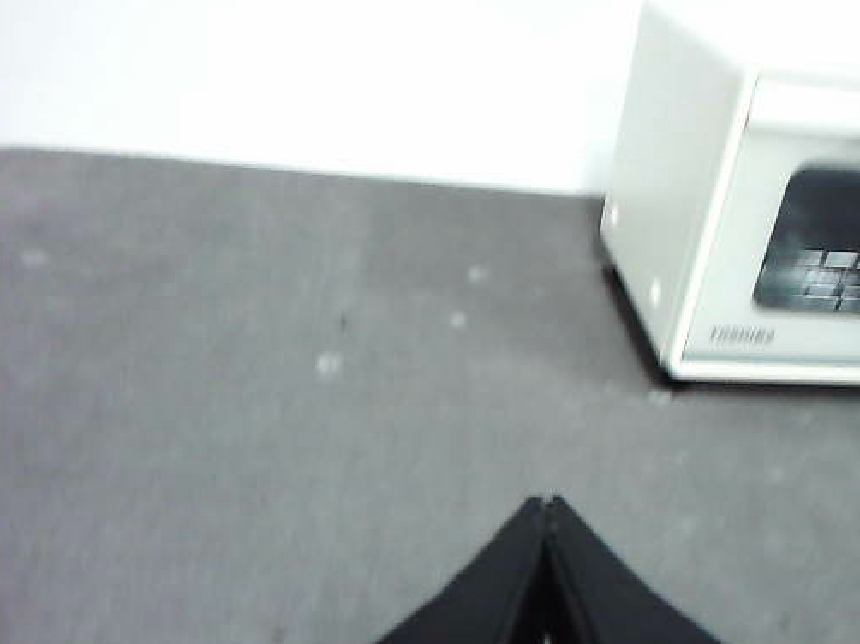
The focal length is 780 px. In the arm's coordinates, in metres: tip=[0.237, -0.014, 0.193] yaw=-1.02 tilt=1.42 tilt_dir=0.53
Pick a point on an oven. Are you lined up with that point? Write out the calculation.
Oven: at (842, 235)
Where the gripper would land if lowered vertically: below the picture
Gap right in the picture ≈ 0.173 m
Gap up in the picture ≈ 0.320 m
Picture right, in the arm's axes = (cos(yaw), sin(yaw)) = (cos(-1.02), sin(-1.02)) = (0.523, -0.852)
Picture up, in the arm's axes = (-sin(yaw), cos(yaw)) = (0.852, 0.523)
Move = gap right · picture right + gap up · picture up = 0.173 · (0.523, -0.852) + 0.320 · (0.852, 0.523) = (0.363, 0.020) m
New position = tip + move = (0.237, -0.014) + (0.363, 0.020) = (0.600, 0.006) m
Length of the move = √(0.363² + 0.020²) = 0.364 m
Lined up (within 0.02 m)? 0.364 ≥ 0.02, so no
